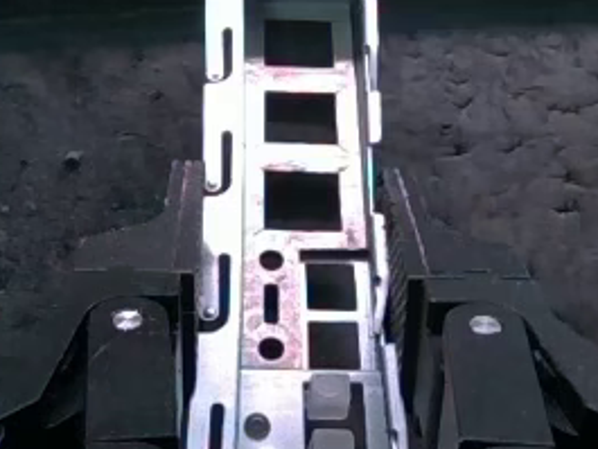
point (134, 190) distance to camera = 7.6 in
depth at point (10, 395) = 4.0 in
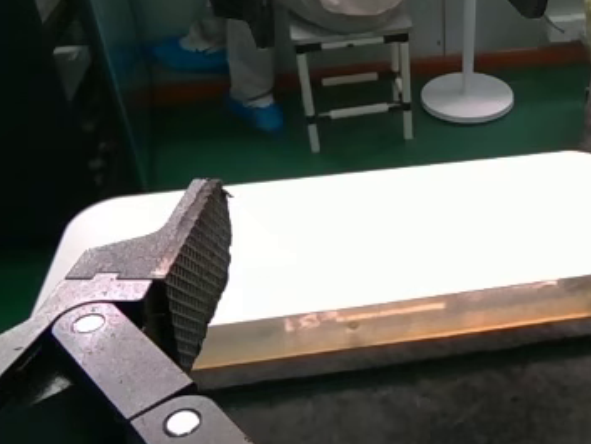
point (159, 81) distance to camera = 104.8 in
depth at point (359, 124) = 97.6 in
